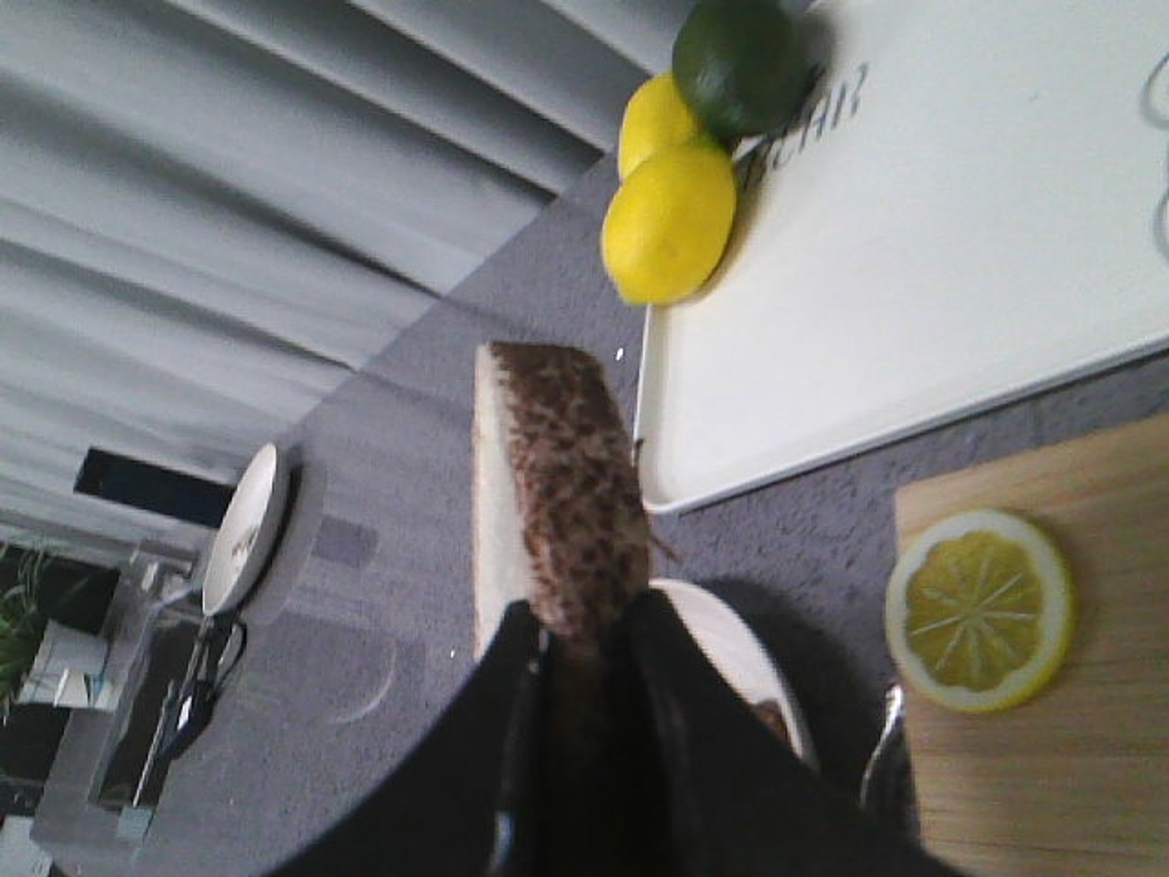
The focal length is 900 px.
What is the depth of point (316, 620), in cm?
82.9
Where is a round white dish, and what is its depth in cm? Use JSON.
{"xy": [245, 539], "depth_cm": 112.4}
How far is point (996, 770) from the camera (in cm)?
24.2
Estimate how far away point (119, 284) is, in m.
0.926
